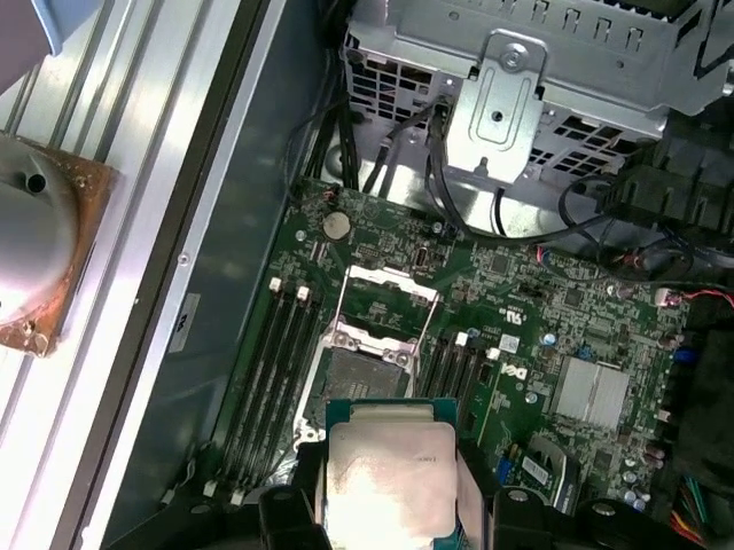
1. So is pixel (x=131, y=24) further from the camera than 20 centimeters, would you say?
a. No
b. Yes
b
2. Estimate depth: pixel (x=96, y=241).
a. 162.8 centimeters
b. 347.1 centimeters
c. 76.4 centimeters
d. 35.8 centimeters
d
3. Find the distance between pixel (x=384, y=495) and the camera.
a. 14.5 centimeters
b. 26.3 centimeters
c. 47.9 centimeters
a
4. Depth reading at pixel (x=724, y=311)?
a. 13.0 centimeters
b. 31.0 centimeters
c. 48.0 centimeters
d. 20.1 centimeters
b
